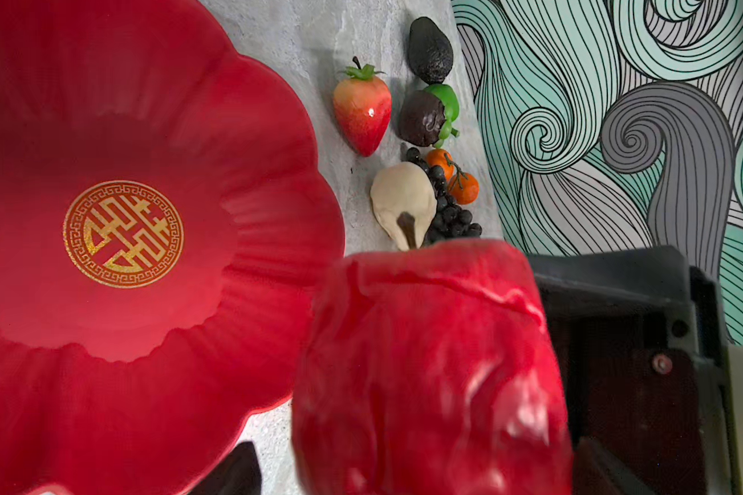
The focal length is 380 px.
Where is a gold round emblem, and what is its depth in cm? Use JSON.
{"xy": [122, 233], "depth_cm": 22.5}
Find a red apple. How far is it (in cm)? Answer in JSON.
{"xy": [427, 399], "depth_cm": 7.4}
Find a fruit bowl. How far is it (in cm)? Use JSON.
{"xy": [25, 61], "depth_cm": 18.4}
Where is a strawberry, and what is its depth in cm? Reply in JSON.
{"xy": [362, 113], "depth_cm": 36.1}
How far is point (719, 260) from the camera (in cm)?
62.4
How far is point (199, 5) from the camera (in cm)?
22.8
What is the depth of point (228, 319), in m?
0.264
